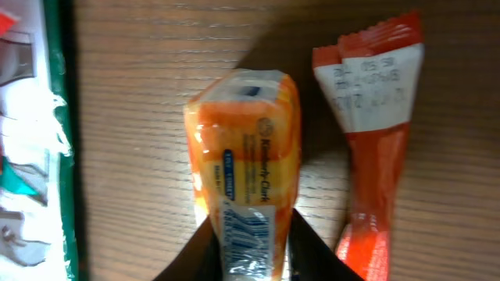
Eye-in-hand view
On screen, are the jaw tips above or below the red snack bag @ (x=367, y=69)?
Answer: In the photo, the jaw tips are below the red snack bag @ (x=367, y=69).
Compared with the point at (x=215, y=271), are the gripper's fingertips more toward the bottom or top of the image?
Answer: The gripper's fingertips are closer to the top edge than the point at (x=215, y=271).
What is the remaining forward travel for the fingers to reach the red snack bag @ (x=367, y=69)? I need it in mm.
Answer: That'd be 10 mm.
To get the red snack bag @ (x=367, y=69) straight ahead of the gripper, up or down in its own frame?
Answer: Go up.
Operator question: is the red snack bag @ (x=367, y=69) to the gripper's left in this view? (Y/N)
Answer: N
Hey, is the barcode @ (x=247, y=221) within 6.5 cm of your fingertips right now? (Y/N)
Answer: Y
